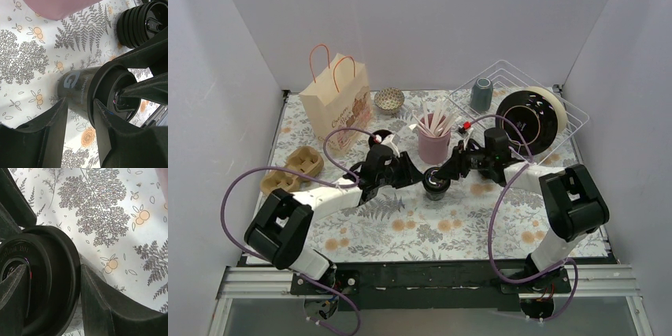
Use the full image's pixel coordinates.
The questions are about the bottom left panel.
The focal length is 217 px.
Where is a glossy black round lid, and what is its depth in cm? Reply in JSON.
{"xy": [45, 250], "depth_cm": 14.0}
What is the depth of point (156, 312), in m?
0.080
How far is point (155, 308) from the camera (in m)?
0.193
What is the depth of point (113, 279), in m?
0.221
